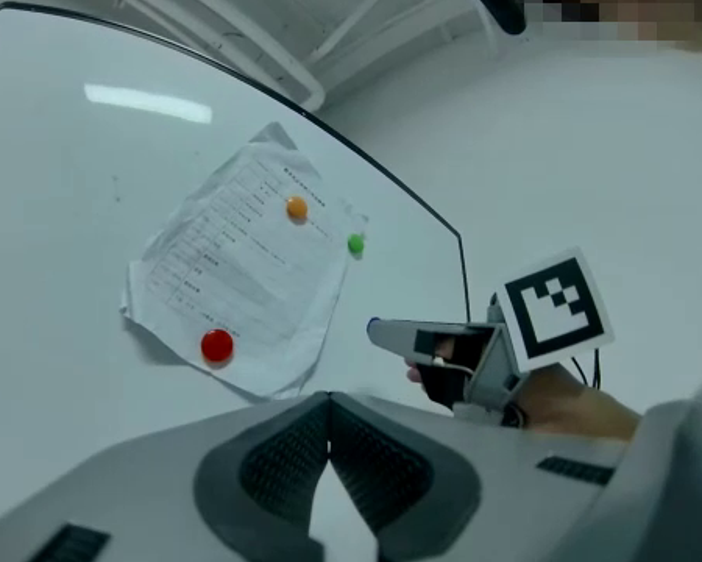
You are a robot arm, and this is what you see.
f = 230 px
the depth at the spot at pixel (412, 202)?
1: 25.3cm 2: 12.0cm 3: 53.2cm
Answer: 3
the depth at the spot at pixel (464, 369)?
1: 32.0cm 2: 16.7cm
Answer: 2
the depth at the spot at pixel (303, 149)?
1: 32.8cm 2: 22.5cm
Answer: 1
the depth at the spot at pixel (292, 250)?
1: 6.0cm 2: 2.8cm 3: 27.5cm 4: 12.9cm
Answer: 3
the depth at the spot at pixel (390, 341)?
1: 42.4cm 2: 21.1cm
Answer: 2
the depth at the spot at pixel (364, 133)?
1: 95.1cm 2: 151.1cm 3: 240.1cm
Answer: 2
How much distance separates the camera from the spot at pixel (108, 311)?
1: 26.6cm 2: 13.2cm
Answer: 2
